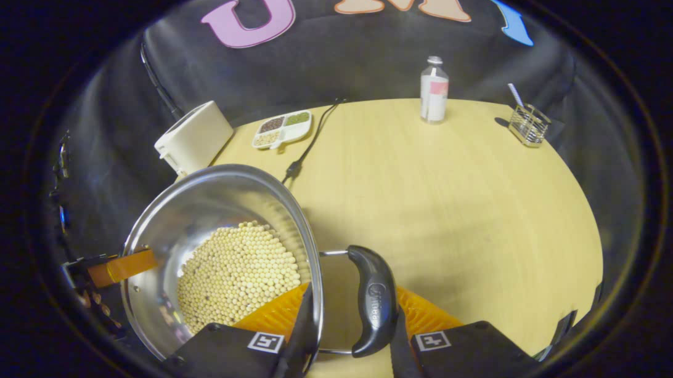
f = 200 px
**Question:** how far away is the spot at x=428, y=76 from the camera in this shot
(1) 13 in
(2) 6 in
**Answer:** 1

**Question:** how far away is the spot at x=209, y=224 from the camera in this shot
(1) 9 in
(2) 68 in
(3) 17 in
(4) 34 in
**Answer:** 1

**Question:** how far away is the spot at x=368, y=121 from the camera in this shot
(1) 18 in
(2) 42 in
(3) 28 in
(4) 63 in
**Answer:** 1

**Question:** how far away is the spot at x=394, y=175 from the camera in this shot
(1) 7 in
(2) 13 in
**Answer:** 2

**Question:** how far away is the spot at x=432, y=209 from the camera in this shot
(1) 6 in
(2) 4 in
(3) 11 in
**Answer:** 3

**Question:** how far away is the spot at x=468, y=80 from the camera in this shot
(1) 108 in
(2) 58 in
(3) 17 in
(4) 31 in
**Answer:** 3

